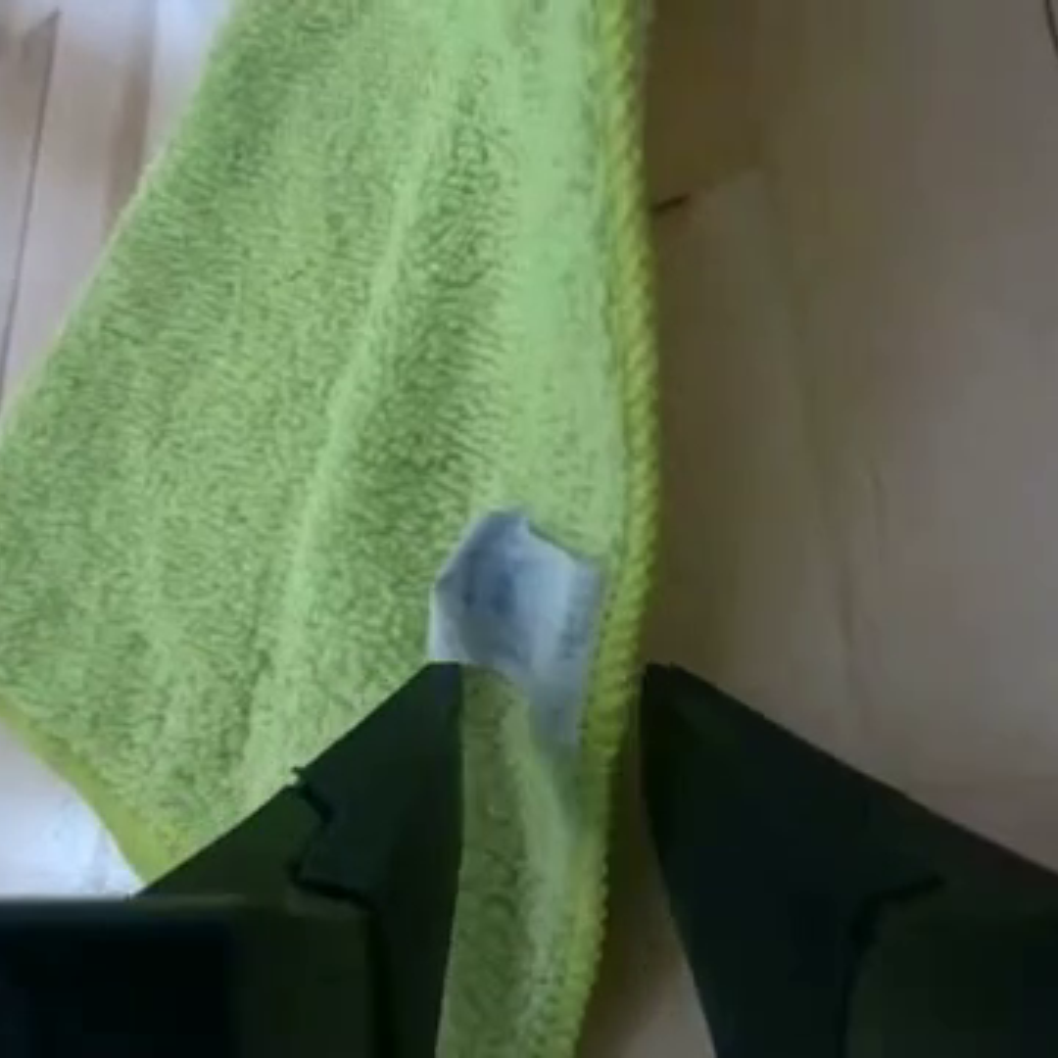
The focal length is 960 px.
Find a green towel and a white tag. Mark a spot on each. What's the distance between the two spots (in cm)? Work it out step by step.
Green towel: at (345, 371), depth ≈ 14.8 cm
White tag: at (512, 589), depth ≈ 11.7 cm
Gap across the image ≈ 4.0 cm
Depth gap = 14.8 − 11.7 = 3.1 cm
Total distance = √(gap across the image² + depth gap²) = √(4.0² + 3.1²) = 5.1 cm
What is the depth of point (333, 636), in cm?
13.4
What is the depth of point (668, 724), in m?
0.093
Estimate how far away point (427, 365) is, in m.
0.137
